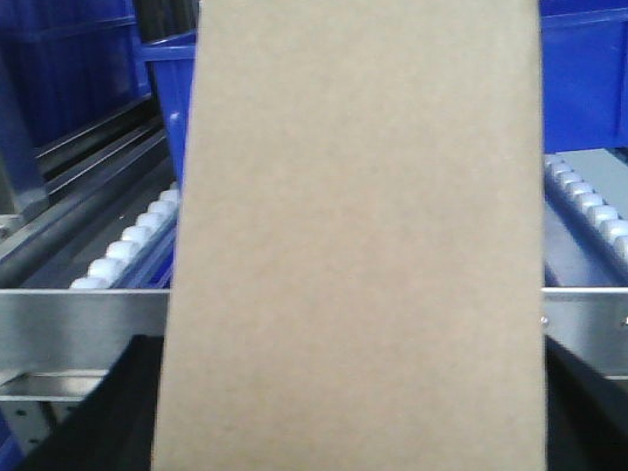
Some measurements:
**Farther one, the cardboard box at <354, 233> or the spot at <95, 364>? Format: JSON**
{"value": "spot at <95, 364>"}

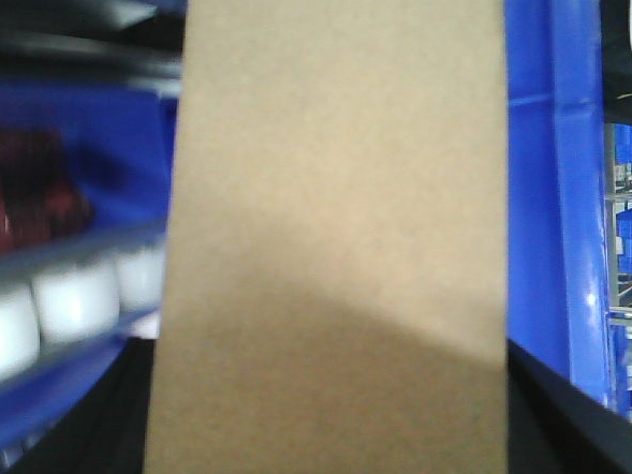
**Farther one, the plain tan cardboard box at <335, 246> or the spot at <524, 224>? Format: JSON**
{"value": "spot at <524, 224>"}

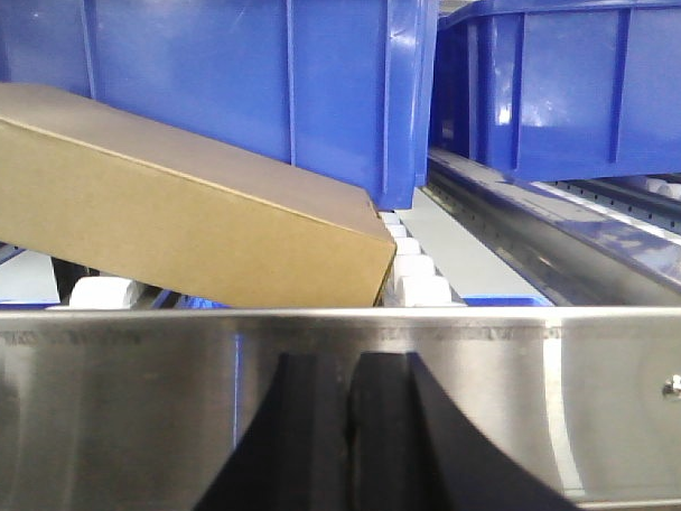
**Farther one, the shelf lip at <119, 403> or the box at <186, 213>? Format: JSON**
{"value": "box"}

